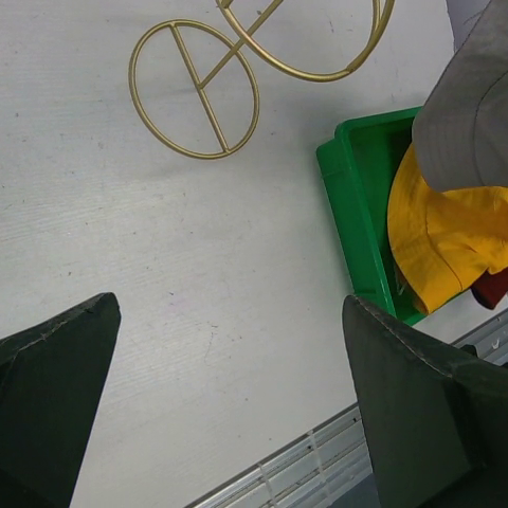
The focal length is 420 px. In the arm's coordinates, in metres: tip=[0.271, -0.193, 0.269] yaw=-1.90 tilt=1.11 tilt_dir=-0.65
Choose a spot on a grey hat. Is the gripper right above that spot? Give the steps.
Grey hat: at (504, 119)
Spot straight below the gripper: (83, 308)
Error right in the image ≈ 0.266 m
Error up in the image ≈ 0.151 m
Image right, in the arm's axes = (cos(yaw), sin(yaw)) = (cos(-1.90), sin(-1.90)) = (-0.323, -0.946)
Image up, in the arm's axes = (-sin(yaw), cos(yaw)) = (0.946, -0.323)
Move = error right × image right + error up × image up = 0.266 × (-0.323, -0.946) + 0.151 × (0.946, -0.323) = (0.057, -0.300) m
Goal = tip + move = (0.271, -0.193) + (0.057, -0.300) = (0.328, -0.493) m
Length of the move = √(0.057² + (-0.300)²) = 0.305 m
Lined up (within 0.02 m)? 0.305 ≥ 0.02, so no
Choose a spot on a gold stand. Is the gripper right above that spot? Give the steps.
Gold stand: at (234, 21)
Spot straight below the gripper: (83, 308)
Error right in the image ≈ 0.041 m
Error up in the image ≈ 0.173 m
Image right, in the arm's axes = (cos(yaw), sin(yaw)) = (cos(-1.90), sin(-1.90)) = (-0.323, -0.946)
Image up, in the arm's axes = (-sin(yaw), cos(yaw)) = (0.946, -0.323)
Move = error right × image right + error up × image up = 0.041 × (-0.323, -0.946) + 0.173 × (0.946, -0.323) = (0.150, -0.095) m
Goal = tip + move = (0.271, -0.193) + (0.150, -0.095) = (0.421, -0.288) m
Length of the move = √(0.150² + (-0.095)²) = 0.178 m
Lined up (within 0.02 m)? 0.178 ≥ 0.02, so no
